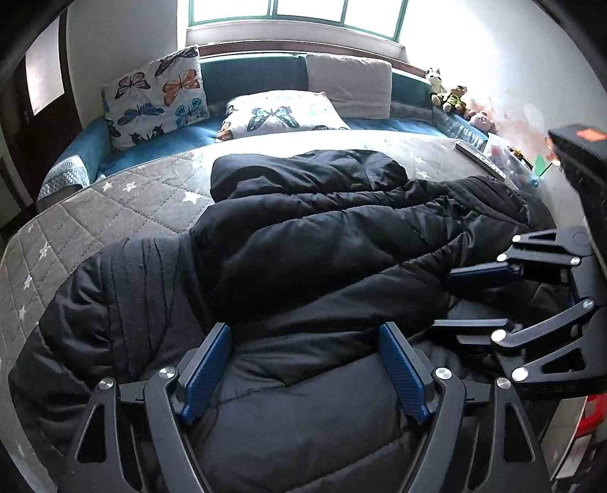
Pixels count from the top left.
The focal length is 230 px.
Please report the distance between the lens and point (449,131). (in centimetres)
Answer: 126.0cm, roughly.
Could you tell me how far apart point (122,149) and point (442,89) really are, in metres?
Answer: About 2.222m apart.
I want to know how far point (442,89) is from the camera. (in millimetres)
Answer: About 1219mm.
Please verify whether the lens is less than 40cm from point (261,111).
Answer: Nope
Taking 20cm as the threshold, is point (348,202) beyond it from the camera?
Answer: Nope
